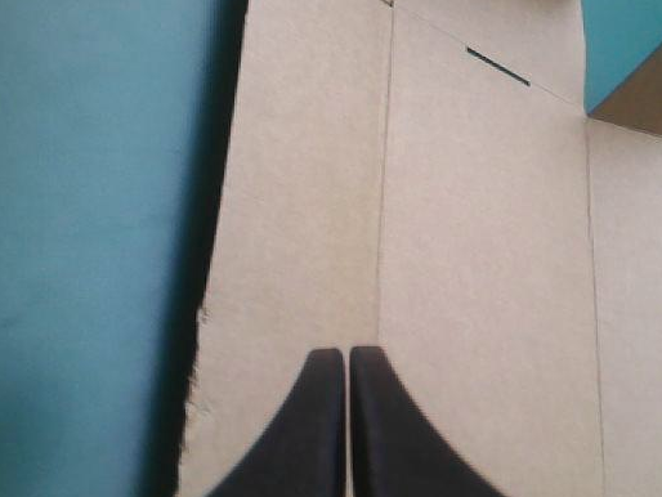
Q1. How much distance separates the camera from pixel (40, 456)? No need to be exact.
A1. roughly 9 in

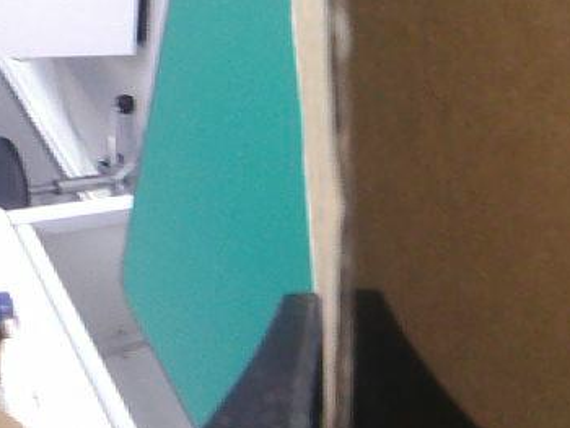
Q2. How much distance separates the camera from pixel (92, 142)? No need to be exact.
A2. roughly 112 in

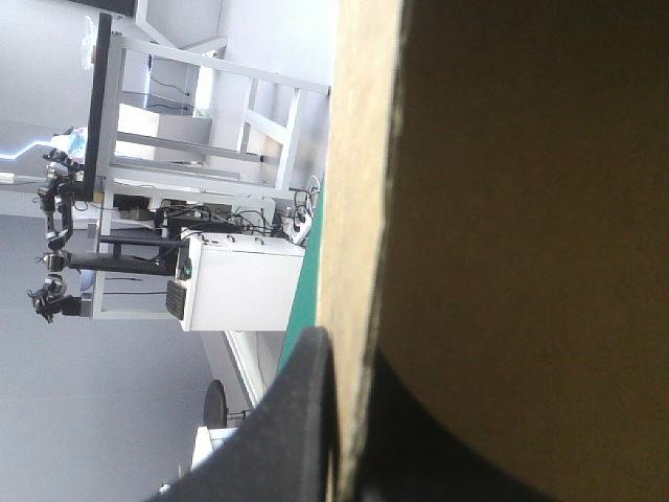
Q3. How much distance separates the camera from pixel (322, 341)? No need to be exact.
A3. roughly 4 in

